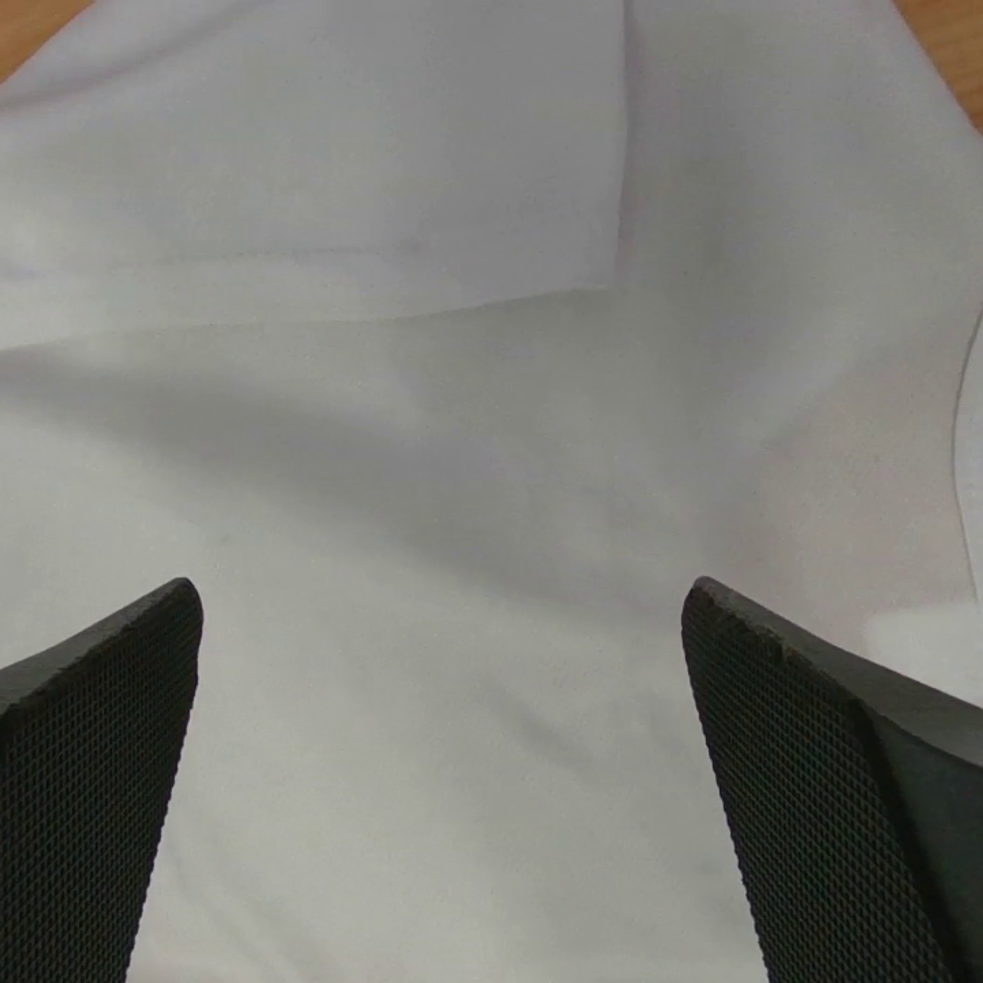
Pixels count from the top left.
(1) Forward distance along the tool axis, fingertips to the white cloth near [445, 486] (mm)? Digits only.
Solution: 53
